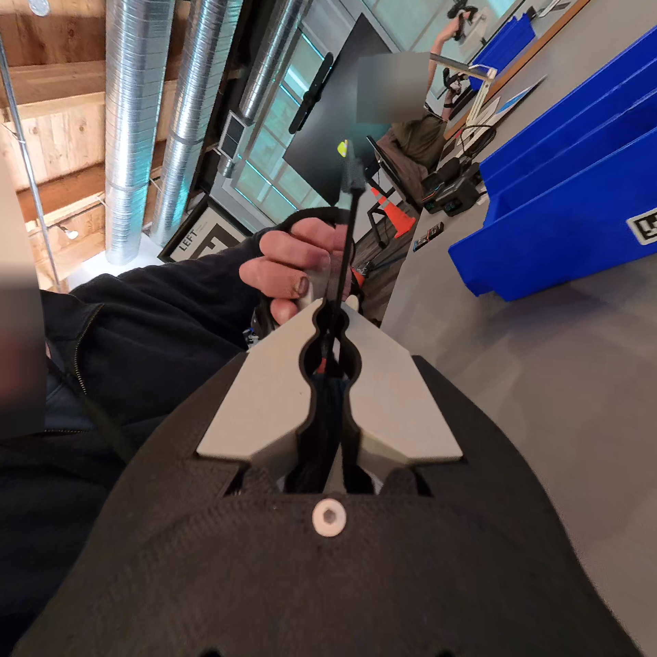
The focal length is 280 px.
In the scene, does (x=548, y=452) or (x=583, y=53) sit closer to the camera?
(x=548, y=452)

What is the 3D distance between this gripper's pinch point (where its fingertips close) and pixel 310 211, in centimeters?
10.7

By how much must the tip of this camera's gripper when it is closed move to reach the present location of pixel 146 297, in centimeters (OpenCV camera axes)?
(-25.9, -3.0, 23.9)

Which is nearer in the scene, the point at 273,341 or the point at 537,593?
the point at 537,593

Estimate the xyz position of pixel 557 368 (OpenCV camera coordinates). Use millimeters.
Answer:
(189, 33, 227)

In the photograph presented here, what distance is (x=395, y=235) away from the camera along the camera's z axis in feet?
12.130

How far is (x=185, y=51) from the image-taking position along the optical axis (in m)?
2.739

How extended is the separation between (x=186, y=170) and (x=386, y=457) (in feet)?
15.858

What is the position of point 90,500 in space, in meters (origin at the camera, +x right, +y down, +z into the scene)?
(-0.213, 0.154, 0.247)

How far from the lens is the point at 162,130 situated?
151.66 inches

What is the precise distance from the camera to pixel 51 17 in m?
2.179

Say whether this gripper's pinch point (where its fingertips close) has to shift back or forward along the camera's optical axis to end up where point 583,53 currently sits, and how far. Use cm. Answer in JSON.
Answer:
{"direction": "forward", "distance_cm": 56.1}

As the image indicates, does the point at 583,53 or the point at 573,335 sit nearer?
the point at 573,335

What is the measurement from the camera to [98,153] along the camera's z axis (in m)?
3.370

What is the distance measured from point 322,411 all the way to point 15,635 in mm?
349

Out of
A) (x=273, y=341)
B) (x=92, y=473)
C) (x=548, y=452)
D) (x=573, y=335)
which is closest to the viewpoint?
(x=273, y=341)

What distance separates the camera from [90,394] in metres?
0.292

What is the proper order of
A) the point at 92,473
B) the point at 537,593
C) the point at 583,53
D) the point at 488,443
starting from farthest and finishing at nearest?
the point at 583,53
the point at 92,473
the point at 488,443
the point at 537,593

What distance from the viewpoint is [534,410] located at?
8.59 inches

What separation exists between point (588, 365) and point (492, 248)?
12.7 centimetres

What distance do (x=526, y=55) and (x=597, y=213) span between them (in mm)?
1612

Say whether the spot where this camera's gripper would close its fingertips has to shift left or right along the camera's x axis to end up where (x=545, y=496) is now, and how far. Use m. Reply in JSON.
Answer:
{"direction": "right", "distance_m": 0.044}

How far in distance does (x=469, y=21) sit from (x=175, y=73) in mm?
3159

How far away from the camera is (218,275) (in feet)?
1.462

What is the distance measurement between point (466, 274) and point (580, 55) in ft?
3.048

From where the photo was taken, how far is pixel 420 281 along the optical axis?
551 millimetres

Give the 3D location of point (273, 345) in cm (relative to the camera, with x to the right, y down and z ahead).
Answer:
(-2.0, 0.6, 9.8)
